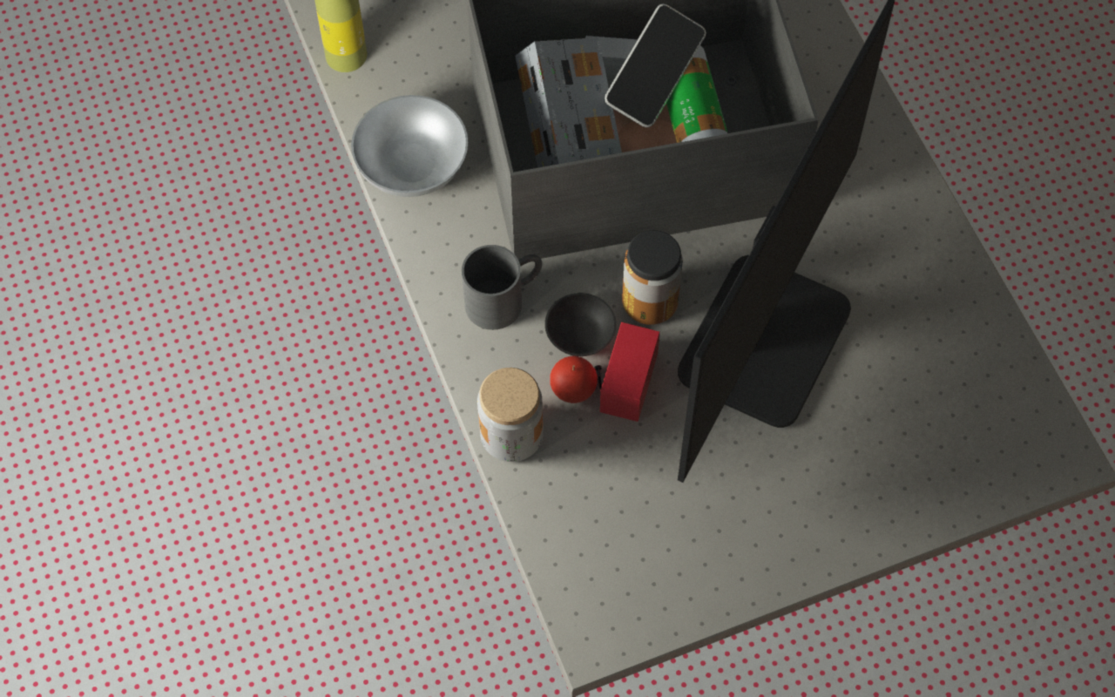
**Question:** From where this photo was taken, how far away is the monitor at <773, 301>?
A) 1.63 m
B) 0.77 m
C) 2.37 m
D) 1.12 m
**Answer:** C) 2.37 m

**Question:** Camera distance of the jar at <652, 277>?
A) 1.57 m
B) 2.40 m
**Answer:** B) 2.40 m

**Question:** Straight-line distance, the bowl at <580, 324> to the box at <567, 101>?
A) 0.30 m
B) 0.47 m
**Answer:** A) 0.30 m

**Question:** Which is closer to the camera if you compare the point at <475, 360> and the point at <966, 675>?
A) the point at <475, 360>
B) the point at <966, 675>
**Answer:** A) the point at <475, 360>

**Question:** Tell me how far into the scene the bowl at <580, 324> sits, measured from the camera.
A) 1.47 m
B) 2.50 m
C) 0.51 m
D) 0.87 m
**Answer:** B) 2.50 m

